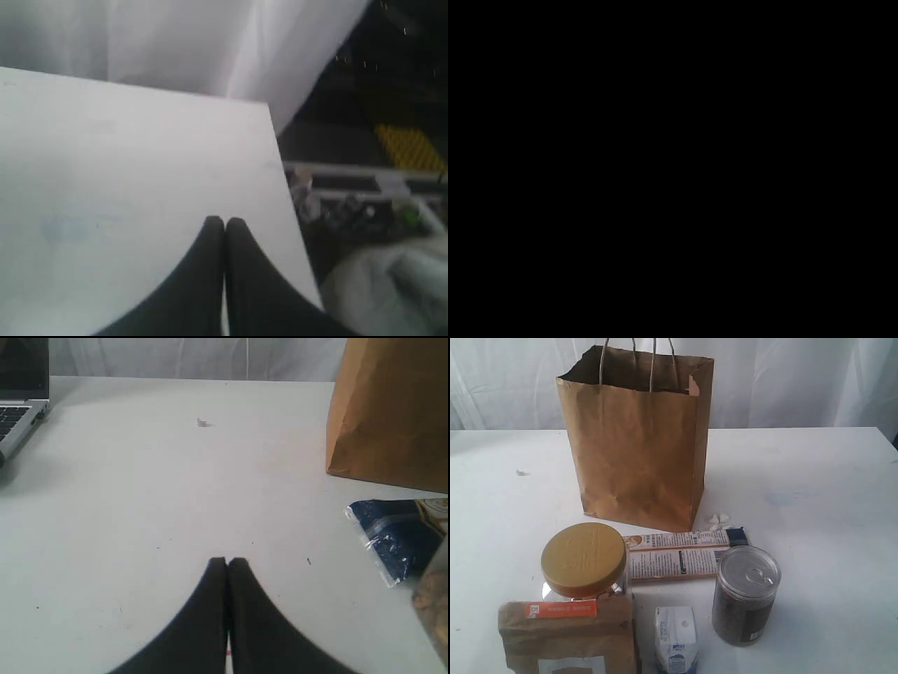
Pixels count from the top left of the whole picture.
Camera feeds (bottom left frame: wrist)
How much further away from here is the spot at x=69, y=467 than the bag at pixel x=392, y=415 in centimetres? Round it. 8 cm
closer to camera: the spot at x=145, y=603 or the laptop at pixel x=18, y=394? The spot at x=145, y=603
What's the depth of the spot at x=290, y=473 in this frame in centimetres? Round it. 43 cm
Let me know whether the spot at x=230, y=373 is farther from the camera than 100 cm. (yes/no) No
